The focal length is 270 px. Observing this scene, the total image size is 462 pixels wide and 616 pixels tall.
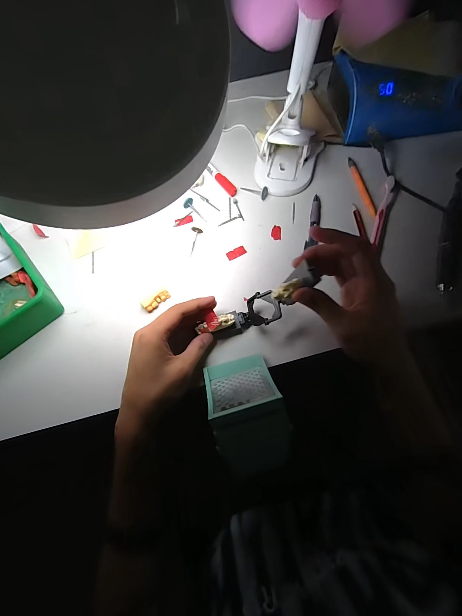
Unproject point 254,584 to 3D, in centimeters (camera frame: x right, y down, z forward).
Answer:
(2.6, 30.3, 29.2)

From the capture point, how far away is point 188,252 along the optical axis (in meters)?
0.403

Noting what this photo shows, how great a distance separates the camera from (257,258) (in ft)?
1.297

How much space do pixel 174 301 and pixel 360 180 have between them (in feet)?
1.177

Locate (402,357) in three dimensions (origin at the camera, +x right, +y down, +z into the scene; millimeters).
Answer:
(175, 50, 272)

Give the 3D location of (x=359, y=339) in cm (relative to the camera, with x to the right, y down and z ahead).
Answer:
(12.5, 3.1, 25.9)

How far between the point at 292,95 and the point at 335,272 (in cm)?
26.7

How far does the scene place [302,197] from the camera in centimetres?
43.1

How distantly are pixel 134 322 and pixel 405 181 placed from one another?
0.487 metres

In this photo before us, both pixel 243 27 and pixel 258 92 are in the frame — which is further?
pixel 258 92

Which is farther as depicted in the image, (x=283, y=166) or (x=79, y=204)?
(x=283, y=166)

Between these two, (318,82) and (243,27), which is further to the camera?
(318,82)

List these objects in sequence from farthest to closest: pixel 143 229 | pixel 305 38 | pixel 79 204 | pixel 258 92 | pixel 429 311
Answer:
pixel 258 92 > pixel 143 229 > pixel 429 311 > pixel 305 38 > pixel 79 204

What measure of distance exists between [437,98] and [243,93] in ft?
1.091

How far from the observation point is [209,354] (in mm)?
345

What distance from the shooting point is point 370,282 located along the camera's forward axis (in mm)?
237

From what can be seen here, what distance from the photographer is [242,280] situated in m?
0.380

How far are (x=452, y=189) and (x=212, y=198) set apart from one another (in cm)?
37.6

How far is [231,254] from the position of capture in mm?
400

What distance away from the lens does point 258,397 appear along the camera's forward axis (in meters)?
0.273

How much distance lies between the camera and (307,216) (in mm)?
415

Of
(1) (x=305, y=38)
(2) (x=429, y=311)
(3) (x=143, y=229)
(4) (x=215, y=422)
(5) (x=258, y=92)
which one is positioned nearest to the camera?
(4) (x=215, y=422)

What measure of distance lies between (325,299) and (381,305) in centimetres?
4.8
